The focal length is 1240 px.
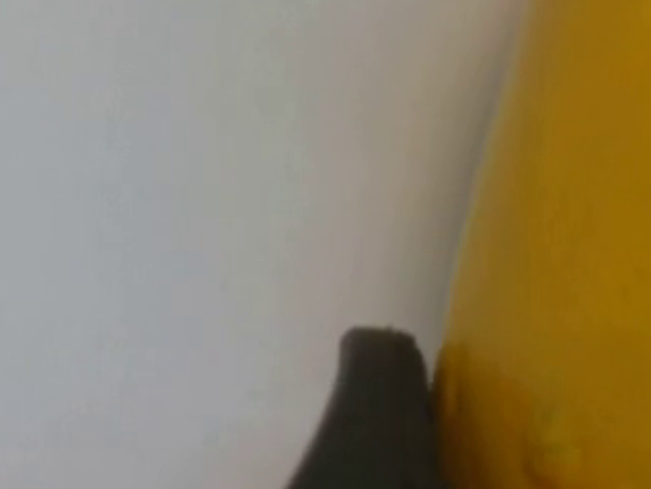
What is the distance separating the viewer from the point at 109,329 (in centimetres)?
16.4

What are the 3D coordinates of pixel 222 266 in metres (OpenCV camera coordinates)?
(-0.013, 0.003, 0.155)

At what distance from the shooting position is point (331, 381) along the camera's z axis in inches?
6.11

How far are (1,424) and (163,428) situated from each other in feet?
0.085

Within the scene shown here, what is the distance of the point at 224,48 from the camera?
0.492ft

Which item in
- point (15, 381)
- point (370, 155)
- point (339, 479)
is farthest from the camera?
point (15, 381)

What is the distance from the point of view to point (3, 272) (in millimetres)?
169

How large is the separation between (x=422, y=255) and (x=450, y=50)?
0.024m

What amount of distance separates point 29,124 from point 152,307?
1.14 inches

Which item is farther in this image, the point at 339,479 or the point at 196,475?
the point at 196,475

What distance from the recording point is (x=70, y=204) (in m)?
0.162

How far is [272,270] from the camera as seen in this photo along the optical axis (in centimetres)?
15.3

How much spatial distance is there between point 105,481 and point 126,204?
1.49 inches

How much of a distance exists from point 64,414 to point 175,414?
1.7cm

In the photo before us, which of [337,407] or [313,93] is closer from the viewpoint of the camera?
[337,407]

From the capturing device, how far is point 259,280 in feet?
0.504

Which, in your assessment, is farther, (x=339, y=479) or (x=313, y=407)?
(x=313, y=407)

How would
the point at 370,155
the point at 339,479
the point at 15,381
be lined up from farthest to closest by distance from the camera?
the point at 15,381, the point at 370,155, the point at 339,479

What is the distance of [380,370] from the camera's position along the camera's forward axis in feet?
0.333

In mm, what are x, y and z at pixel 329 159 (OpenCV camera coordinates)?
(0, -10, 146)

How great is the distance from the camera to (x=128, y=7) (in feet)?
0.505

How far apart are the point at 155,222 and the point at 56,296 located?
0.019 meters

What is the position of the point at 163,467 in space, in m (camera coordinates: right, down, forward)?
(-0.021, 0.029, 0.163)
